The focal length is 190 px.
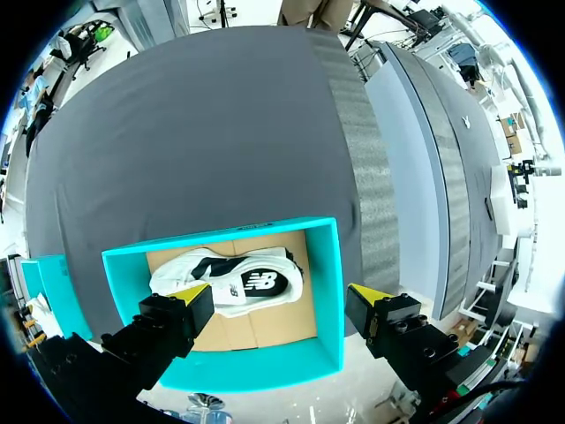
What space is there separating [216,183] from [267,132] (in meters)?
0.153

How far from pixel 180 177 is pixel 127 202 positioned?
0.153 m

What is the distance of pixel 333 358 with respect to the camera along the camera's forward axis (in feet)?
0.921

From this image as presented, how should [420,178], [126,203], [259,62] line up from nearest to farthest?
[126,203] → [259,62] → [420,178]

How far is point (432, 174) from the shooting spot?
52.8cm

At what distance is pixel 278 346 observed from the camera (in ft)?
1.180

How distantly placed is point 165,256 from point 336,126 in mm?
484

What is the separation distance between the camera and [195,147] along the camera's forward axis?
0.347 metres

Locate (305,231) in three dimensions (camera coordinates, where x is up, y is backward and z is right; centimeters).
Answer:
(-3.1, -37.5, 4.9)

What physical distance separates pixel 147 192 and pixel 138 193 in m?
0.029

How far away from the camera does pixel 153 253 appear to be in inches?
12.88

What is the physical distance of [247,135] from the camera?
364mm

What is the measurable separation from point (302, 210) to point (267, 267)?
0.152 metres

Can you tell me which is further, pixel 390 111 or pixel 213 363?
pixel 390 111

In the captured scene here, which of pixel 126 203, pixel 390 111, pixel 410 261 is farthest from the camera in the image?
pixel 410 261

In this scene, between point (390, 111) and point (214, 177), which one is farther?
point (390, 111)

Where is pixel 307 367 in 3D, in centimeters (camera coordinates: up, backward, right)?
(-29.6, -27.7, 5.3)

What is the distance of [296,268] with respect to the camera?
27.5 centimetres

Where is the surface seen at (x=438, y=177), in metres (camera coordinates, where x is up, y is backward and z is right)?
(0.147, -0.499, 0.586)

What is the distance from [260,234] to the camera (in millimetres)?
229

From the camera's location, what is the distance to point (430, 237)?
580 millimetres

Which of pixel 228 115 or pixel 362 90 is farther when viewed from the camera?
pixel 362 90

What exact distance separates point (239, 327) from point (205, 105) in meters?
0.507
